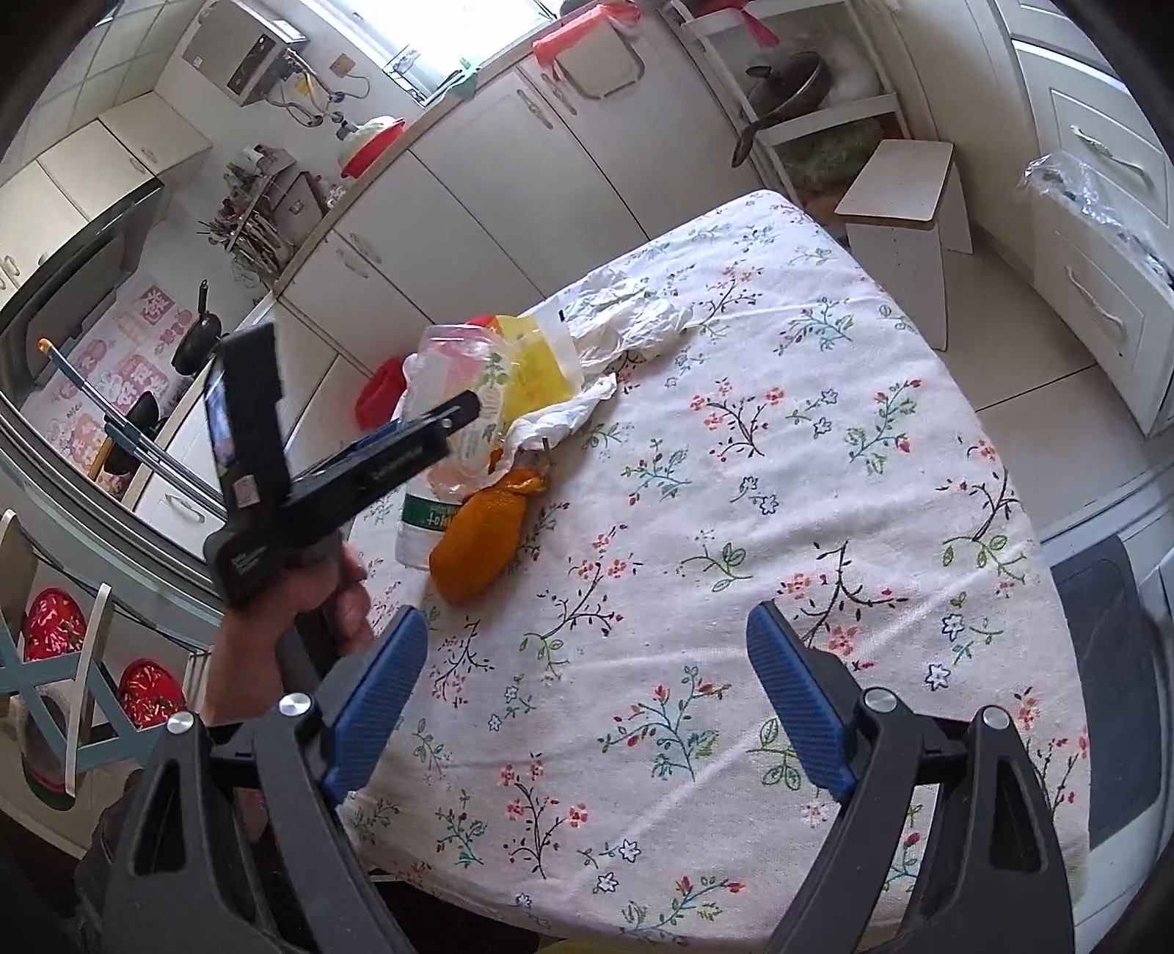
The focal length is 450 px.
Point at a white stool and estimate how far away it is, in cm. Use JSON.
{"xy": [903, 198], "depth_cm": 45.0}
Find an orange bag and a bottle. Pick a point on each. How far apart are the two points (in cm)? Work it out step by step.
Orange bag: pixel (485, 536), depth ≈ 26.3 cm
Bottle: pixel (448, 381), depth ≈ 26.9 cm
Gap in the image plane ≈ 9.9 cm
Depth gap = 26.9 - 26.3 = 0.6 cm
Distance = √(gap in the image plane² + depth gap²) = √(9.9² + 0.6²) = 9.9 cm
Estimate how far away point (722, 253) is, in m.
0.312
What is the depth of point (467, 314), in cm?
135.9
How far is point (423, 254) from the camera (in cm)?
117.1
